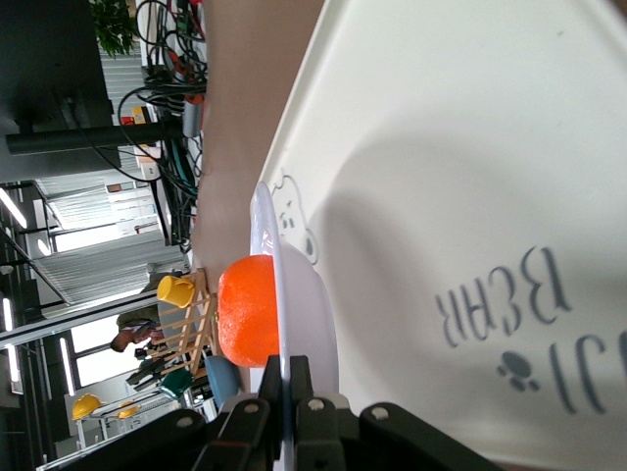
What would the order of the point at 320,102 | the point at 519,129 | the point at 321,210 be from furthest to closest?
the point at 321,210 → the point at 320,102 → the point at 519,129

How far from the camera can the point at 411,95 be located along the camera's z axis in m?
0.198

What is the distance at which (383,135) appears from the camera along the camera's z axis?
225mm

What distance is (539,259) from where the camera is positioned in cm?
15.5

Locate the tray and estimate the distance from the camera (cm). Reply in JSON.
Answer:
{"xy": [440, 196], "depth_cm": 19.6}

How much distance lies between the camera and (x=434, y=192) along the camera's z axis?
199mm

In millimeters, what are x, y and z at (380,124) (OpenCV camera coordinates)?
(38, -67, 226)

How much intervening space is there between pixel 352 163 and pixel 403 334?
0.120 metres

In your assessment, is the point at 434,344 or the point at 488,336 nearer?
the point at 488,336

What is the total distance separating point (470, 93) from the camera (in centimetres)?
16.6

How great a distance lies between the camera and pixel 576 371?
0.151 m

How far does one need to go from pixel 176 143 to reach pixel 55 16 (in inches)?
12.16

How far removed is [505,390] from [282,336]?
117 mm

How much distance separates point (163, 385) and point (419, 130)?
103.7 cm

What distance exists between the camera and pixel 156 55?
29.67 inches

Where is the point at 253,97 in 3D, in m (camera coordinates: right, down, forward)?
(-0.068, -0.151, 0.409)

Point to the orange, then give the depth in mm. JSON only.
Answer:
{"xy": [251, 309], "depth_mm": 196}

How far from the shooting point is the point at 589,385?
0.484 feet

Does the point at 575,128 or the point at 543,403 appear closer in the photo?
the point at 575,128
